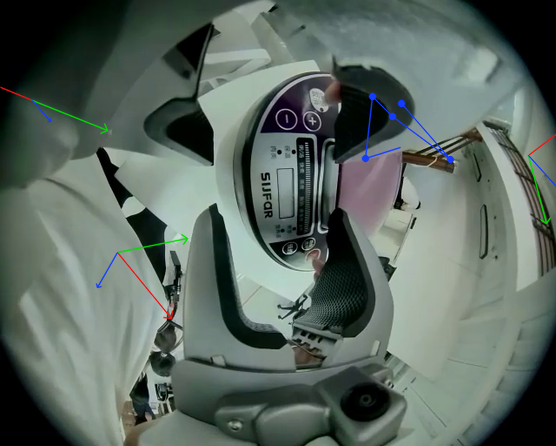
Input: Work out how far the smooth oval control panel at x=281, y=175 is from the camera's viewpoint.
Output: ~9.3 cm
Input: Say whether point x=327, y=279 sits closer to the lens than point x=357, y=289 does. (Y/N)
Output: N
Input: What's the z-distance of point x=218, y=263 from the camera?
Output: ~7.4 cm
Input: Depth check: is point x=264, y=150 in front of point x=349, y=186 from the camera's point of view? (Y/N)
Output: Y
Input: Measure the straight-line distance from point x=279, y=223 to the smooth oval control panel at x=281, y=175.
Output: ~4.1 cm
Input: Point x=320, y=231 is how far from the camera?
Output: ~12.6 cm
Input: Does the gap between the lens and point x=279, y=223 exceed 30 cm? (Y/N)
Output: N
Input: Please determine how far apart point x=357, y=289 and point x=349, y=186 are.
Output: ~9.1 cm
